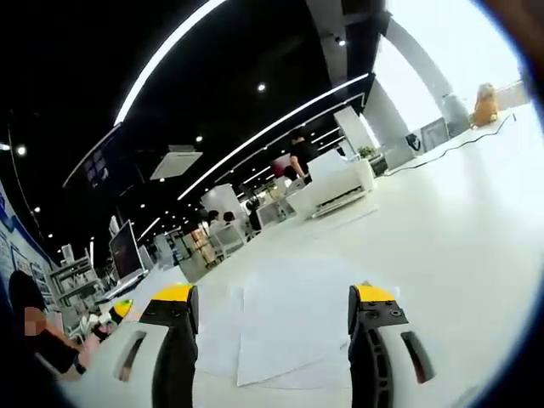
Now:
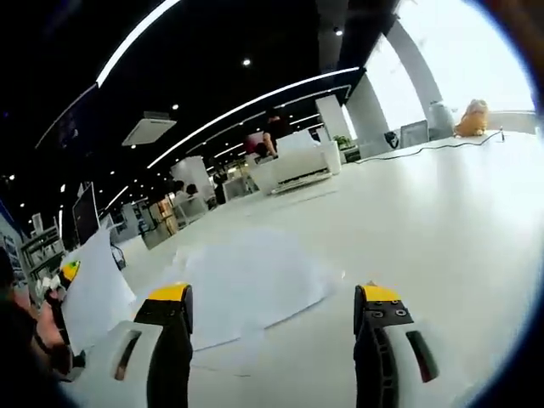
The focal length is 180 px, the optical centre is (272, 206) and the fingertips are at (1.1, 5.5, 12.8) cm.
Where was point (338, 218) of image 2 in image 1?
[384, 238]
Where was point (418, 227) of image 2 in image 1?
[455, 237]
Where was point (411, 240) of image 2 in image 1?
[449, 249]
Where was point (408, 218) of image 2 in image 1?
[445, 228]
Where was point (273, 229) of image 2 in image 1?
[318, 256]
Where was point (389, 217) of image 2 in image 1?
[429, 230]
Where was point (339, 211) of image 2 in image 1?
[383, 231]
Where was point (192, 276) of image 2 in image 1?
[243, 308]
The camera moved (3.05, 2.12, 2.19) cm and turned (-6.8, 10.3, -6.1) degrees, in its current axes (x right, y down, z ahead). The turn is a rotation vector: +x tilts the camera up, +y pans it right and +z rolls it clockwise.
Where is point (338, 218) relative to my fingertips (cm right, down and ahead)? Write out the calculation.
Match in image 1: (384, 238)
Lens distortion: too large to triangulate
Depth by eye ≈ 29.9 cm
Right of the camera ≈ 11.6 cm
Down from the camera ≈ 2.0 cm
Offset = (right, down, depth) - fingertips = (11.6, 2.0, 29.9) - (1.1, 5.5, 12.8) = (10.5, -3.5, 17.1) cm
Between the fingers? no
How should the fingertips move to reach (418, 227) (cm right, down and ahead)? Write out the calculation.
Match in image 1: (455, 237)
Lens distortion: too large to triangulate
Depth by eye ≈ 16.5 cm
Right of the camera ≈ 17.9 cm
Down from the camera ≈ 2.6 cm
Offset = (right, down, depth) - fingertips = (17.9, 2.6, 16.5) - (1.1, 5.5, 12.8) = (16.8, -2.9, 3.7) cm
Between the fingers? no
